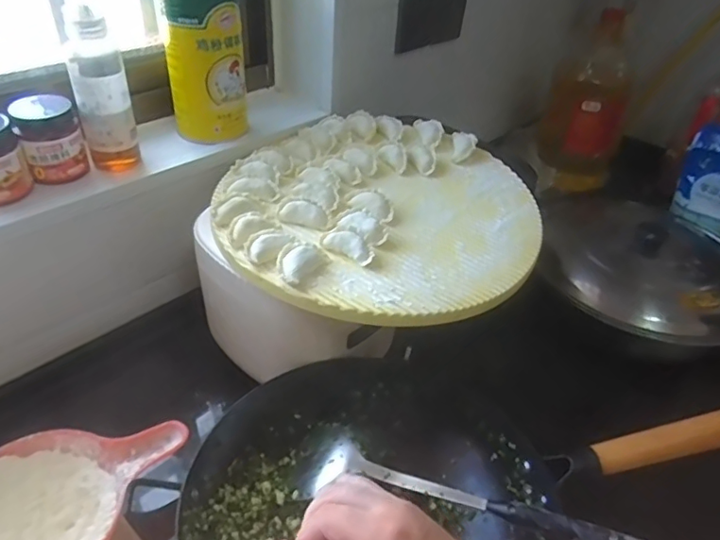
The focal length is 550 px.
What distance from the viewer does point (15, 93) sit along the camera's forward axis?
663mm

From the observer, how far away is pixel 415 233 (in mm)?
652

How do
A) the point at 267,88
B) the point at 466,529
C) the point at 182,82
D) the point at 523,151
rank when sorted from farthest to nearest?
the point at 523,151
the point at 267,88
the point at 182,82
the point at 466,529

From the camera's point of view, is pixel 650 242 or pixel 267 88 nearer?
pixel 650 242

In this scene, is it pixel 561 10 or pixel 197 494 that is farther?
pixel 561 10

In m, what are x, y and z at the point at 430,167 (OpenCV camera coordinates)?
(0.094, -0.137, 0.736)

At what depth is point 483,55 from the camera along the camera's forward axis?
5.029 feet

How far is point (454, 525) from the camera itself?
1.906 feet

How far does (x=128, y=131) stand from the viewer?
658mm

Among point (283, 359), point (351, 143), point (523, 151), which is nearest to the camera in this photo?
point (283, 359)

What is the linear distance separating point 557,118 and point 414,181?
532 millimetres

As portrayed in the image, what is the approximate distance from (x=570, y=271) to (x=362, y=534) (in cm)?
58.8

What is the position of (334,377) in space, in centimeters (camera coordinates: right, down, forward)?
(-3.1, 12.6, 64.9)

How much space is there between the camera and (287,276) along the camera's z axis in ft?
1.807

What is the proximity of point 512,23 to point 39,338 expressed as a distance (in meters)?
1.251

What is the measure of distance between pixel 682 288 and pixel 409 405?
41.7 cm

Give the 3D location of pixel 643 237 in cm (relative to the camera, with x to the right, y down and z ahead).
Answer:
(39.9, -4.6, 77.5)

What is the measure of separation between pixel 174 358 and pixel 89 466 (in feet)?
0.963

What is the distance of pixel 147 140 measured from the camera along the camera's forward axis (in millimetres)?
749

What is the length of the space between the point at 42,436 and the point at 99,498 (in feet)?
0.304

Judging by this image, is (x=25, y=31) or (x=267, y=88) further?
(x=267, y=88)

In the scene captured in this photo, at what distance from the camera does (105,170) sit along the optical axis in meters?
0.694

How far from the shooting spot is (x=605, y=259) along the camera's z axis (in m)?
0.776
